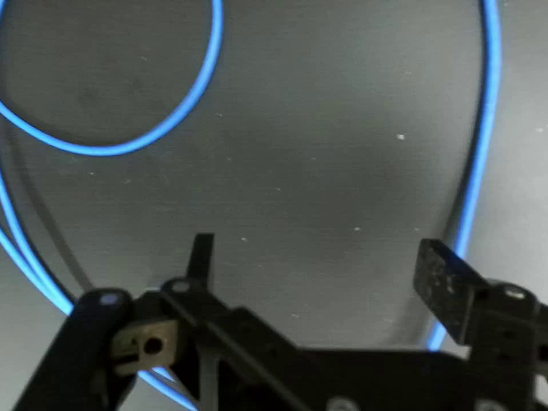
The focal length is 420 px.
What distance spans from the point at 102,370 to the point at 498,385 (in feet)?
0.251

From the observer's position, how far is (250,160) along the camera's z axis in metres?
0.270

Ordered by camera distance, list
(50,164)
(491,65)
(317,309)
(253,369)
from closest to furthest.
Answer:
1. (253,369)
2. (491,65)
3. (317,309)
4. (50,164)

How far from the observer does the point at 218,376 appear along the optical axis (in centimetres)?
9.9

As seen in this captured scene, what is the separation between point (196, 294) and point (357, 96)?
0.182m

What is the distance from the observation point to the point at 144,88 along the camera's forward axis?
278mm

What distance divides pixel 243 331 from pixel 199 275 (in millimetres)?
39

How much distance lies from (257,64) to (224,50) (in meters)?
0.024

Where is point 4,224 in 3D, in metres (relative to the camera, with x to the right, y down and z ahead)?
(-0.208, 0.014, 0.309)

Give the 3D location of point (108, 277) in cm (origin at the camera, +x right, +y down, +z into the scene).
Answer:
(-12.0, 5.3, 29.6)

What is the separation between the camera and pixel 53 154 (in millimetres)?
295

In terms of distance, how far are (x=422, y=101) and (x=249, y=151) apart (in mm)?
106

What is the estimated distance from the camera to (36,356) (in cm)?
31.6

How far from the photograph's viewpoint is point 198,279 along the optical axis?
12.4 cm

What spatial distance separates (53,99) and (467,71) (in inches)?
10.67

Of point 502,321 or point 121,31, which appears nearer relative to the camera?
point 502,321

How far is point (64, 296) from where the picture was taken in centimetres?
30.2

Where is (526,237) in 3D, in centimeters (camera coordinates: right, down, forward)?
(14.0, 1.8, 24.6)

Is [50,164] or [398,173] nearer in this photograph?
[398,173]

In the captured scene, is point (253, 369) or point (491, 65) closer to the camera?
point (253, 369)

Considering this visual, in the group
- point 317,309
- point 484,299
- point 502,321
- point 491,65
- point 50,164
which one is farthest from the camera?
point 50,164

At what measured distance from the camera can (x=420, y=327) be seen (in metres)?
0.260

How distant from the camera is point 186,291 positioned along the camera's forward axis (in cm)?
11.4
